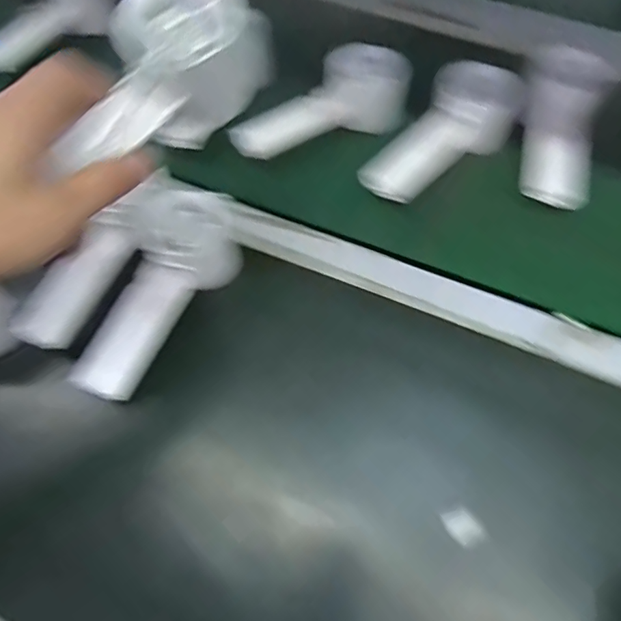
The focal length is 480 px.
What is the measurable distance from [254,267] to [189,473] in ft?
0.853

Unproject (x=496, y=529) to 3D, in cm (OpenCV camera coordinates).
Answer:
(22.7, 26.7, 56.6)

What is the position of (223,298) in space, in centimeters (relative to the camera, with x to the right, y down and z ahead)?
(-8.4, -1.1, 48.0)

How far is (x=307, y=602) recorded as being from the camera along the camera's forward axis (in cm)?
57.8

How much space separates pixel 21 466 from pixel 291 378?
28.1 cm

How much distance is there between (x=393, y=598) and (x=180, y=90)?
1.931 feet

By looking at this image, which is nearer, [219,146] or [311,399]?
[219,146]

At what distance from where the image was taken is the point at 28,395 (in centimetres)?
41.2

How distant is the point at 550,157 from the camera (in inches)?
16.06

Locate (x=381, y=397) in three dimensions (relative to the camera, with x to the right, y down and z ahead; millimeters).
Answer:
(93, 112, 608)

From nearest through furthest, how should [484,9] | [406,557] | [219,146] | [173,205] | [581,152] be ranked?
[173,205] → [581,152] → [219,146] → [406,557] → [484,9]

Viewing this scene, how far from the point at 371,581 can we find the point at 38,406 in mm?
430

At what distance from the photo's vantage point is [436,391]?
60.3 cm

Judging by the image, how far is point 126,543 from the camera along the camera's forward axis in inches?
20.98

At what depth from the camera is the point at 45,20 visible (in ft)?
1.684

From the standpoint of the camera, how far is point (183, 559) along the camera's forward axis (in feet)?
1.827

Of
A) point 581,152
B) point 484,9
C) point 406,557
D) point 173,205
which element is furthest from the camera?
point 484,9

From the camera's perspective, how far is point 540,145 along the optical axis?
1.361 ft

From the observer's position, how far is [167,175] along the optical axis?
420 mm

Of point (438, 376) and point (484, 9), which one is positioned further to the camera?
point (484, 9)

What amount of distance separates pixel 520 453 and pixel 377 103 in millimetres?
444

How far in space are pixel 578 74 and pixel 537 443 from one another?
41.3 centimetres

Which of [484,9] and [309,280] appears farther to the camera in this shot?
[484,9]
